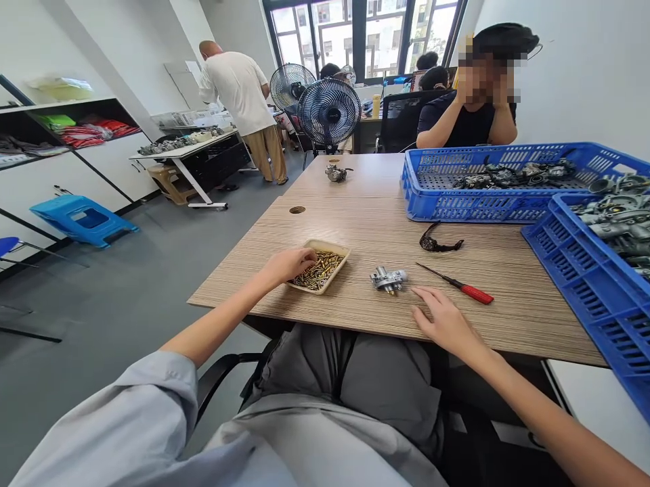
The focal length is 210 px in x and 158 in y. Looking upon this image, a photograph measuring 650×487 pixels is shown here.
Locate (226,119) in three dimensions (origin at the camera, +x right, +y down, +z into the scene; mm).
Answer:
(-1038, -1738, 2252)

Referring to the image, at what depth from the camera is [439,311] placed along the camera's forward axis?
366 mm

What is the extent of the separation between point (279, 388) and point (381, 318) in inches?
12.50

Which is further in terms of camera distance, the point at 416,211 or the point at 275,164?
the point at 275,164

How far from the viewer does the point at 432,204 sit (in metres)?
0.590

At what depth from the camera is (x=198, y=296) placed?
51.5 centimetres

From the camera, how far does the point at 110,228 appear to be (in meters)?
2.078

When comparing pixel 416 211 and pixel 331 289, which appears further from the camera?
pixel 416 211

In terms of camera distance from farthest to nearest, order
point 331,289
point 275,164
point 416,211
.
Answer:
point 275,164 > point 416,211 > point 331,289

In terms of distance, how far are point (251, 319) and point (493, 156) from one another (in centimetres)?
126.8

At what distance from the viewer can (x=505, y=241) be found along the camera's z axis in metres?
0.555

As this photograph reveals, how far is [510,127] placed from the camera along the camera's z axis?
94.0cm

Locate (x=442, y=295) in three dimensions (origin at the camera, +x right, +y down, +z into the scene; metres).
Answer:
(0.221, 0.129, 0.400)

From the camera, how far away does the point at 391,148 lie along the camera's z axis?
5.865 ft

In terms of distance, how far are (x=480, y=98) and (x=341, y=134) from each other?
0.886m

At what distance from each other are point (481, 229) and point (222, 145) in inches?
120.47

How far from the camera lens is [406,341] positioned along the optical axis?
0.569 m

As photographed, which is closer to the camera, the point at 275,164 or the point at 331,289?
the point at 331,289

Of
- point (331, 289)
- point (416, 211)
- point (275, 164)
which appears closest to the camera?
point (331, 289)

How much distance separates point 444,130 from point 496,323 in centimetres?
108.3

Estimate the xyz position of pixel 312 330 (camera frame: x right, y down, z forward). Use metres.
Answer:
(-0.033, 0.310, 0.580)

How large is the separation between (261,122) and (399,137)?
1197 mm

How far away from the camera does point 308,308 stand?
456 millimetres
